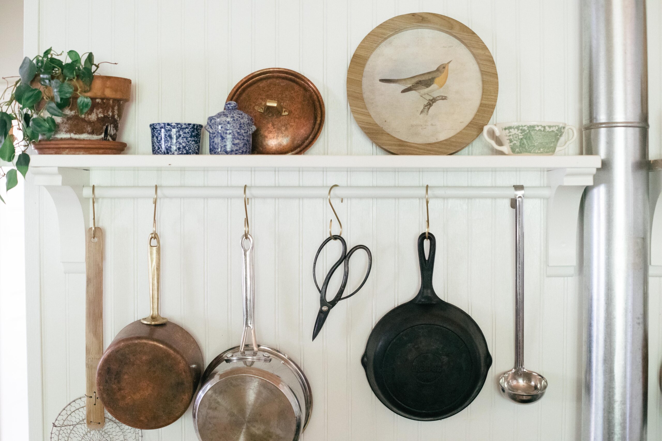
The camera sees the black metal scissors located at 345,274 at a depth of 115 cm.
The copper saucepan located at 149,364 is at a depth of 116 cm.
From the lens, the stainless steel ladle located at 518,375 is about 121 cm away.
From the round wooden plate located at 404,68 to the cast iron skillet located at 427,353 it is 51 cm.
